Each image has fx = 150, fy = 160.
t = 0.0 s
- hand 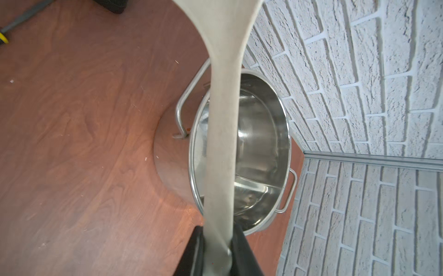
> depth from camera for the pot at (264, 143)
38.8 cm
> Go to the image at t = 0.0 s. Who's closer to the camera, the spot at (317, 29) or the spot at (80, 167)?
The spot at (80, 167)
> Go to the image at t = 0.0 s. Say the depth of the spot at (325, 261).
61.6 cm
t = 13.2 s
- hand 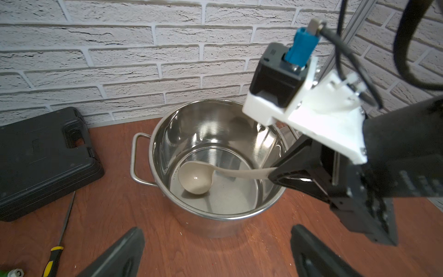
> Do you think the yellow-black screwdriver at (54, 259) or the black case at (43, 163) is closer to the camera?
The yellow-black screwdriver
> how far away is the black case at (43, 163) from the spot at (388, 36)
103.1 cm
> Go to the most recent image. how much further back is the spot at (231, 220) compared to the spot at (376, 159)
10.4 cm
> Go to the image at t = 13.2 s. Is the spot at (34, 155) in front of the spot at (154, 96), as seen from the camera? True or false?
True
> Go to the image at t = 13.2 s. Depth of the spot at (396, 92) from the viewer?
51.8 cm
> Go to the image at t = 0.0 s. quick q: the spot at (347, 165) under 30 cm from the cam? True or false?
False
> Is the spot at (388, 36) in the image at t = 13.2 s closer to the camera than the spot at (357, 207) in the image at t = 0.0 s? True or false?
True
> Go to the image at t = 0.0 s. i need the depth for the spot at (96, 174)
26.5 cm
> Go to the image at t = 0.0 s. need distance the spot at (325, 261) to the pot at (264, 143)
58.7 cm
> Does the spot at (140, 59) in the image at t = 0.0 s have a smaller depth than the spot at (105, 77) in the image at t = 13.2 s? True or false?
True
